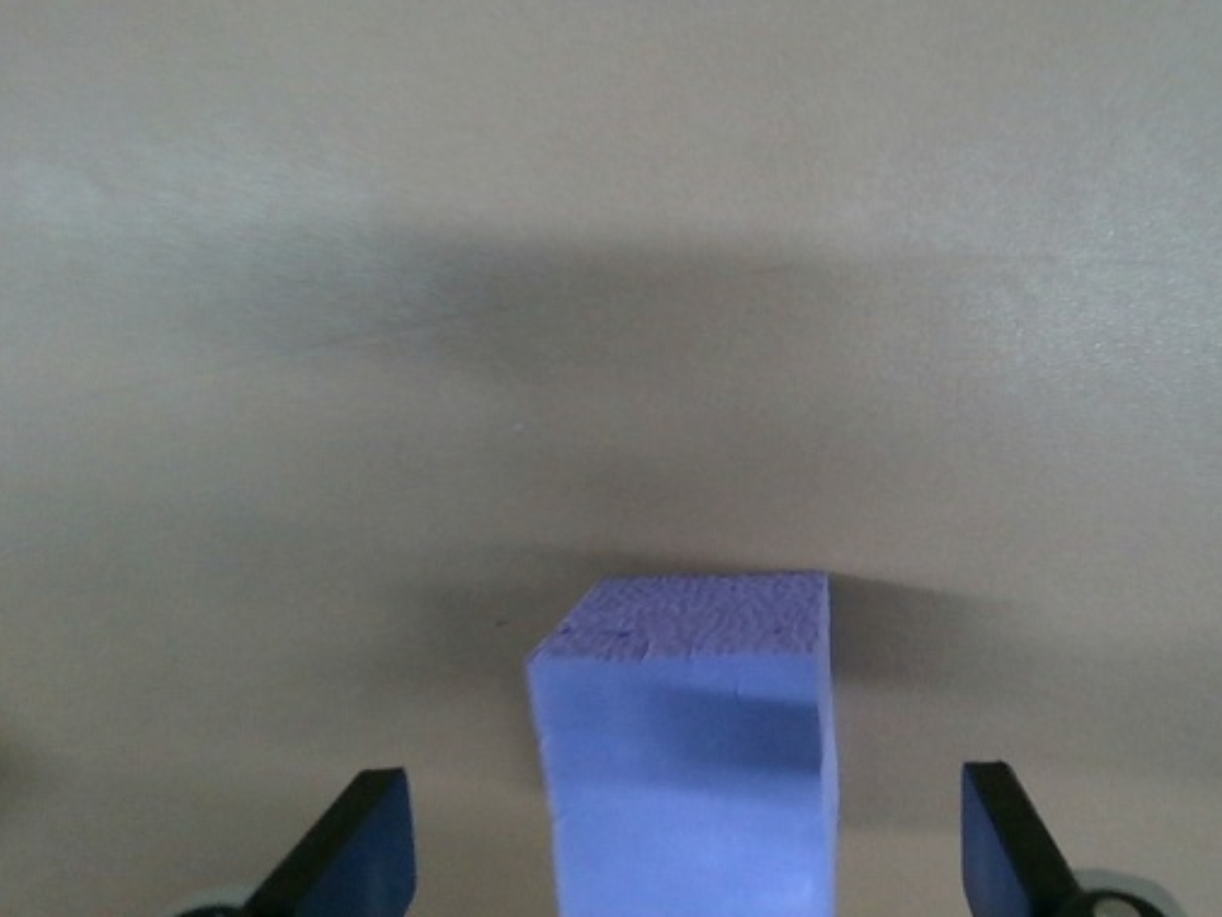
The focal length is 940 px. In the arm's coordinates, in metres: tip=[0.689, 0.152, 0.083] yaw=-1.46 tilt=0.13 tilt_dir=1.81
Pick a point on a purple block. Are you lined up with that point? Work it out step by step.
Purple block: at (678, 688)
Where the gripper would land: (713, 715)
Gap right in the picture ≈ -0.007 m
Gap up in the picture ≈ 0.005 m
Picture right, in the arm's axes = (cos(yaw), sin(yaw)) = (cos(-1.46), sin(-1.46)) = (0.111, -0.994)
Picture up, in the arm's axes = (-sin(yaw), cos(yaw)) = (0.994, 0.111)
Move = gap right * picture right + gap up * picture up = -0.007 * (0.111, -0.994) + 0.005 * (0.994, 0.111) = (0.004, 0.008) m
Goal = tip + move = (0.689, 0.152) + (0.004, 0.008) = (0.693, 0.160) m
Distance to move = sqrt(0.004^2 + 0.008^2) = 0.009 m
Lined up (within 0.02 m)? 0.009 < 0.02, so yes
